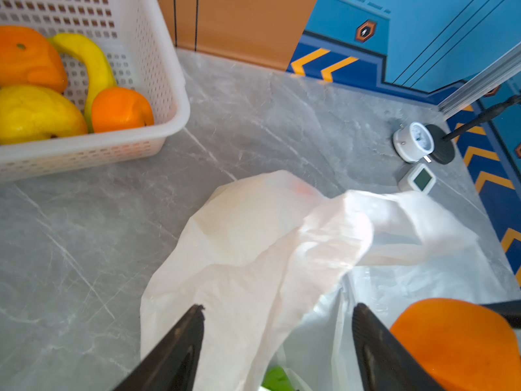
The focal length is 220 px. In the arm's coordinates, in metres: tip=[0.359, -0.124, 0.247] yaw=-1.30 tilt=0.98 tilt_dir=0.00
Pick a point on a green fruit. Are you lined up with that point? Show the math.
Green fruit: pixel (276, 378)
Where the gripper would land if lowered vertically: (212, 313)
Offset right in the picture ≈ 0.076 m
Offset up in the picture ≈ -0.064 m
Picture right, in the arm's axes = (cos(yaw), sin(yaw)) = (cos(-1.30), sin(-1.30)) = (0.267, -0.964)
Picture up, in the arm's axes = (-sin(yaw), cos(yaw)) = (0.964, 0.267)
Move = offset right · picture right + offset up · picture up = 0.076 · (0.267, -0.964) + (-0.064) · (0.964, 0.267) = (-0.041, -0.090) m
Target = tip + move = (0.359, -0.124) + (-0.041, -0.090) = (0.318, -0.214) m
Distance to move = √((-0.041)² + (-0.090)²) = 0.099 m
Lined up (within 0.02 m)? 0.099 ≥ 0.02, so no
